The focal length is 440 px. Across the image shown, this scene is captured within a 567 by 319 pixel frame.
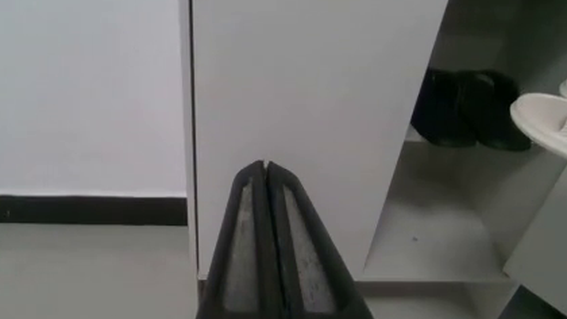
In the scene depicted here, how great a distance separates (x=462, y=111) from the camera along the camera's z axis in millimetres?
628

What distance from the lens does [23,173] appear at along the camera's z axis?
0.767 m

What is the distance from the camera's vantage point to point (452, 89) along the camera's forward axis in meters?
0.659

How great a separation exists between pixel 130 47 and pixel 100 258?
0.386m

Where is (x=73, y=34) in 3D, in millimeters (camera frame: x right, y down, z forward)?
(-320, -190, 652)

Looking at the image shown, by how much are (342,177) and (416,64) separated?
146mm

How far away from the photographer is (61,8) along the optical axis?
0.630 meters

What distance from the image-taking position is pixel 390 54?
45.3cm

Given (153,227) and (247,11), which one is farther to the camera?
(153,227)

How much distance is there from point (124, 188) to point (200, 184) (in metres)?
0.379

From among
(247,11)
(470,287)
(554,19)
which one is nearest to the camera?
(247,11)

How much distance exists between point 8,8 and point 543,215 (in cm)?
79.5

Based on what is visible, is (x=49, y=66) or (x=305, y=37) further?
(x=49, y=66)

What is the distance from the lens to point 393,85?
1.549 ft

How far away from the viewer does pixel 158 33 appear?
668 millimetres

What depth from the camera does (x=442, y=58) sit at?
0.752 metres

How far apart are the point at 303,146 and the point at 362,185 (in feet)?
0.320

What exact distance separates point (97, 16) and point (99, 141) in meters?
0.215

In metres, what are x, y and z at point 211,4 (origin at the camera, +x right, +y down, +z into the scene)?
(-0.065, -0.134, 0.391)

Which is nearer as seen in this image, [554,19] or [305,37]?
[305,37]

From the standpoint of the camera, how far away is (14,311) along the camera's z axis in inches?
26.57

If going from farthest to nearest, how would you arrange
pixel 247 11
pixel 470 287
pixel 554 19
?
pixel 470 287 > pixel 554 19 > pixel 247 11

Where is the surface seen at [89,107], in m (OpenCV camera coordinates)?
(-0.327, -0.088, 0.717)
